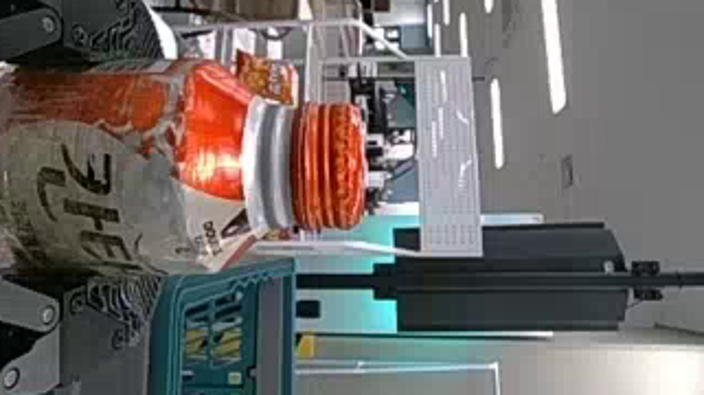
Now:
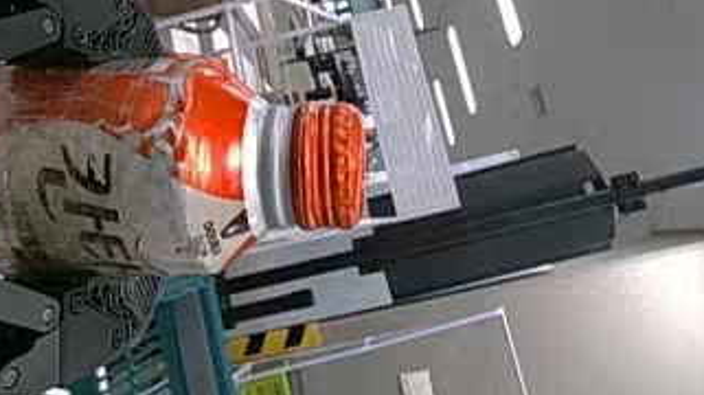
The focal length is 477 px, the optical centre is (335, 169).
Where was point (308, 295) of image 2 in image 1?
[315, 306]
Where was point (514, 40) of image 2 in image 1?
[556, 107]
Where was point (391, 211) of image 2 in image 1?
[415, 245]
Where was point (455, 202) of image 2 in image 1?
[477, 251]
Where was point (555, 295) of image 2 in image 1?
[551, 363]
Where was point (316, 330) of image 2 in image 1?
[313, 342]
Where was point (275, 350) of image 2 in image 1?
hidden
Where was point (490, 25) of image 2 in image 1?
[535, 87]
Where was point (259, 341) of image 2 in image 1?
hidden
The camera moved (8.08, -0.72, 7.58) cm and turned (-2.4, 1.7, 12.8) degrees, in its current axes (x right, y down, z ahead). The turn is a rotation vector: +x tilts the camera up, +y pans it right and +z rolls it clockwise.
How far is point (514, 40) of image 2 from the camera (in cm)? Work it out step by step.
Match in image 1: (556, 107)
Lens distortion: small
Corrected for the turn = (556, 107) rotated by (2.4, -1.7, -12.8) degrees = (520, 42)
Shift in x = 520 - 514 = 6 px, too small to triangulate
Estimated depth: about 411.7 cm
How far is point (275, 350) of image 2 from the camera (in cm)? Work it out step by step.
Match in image 1: hidden, so can't triangulate
Estimated depth: about 212.8 cm
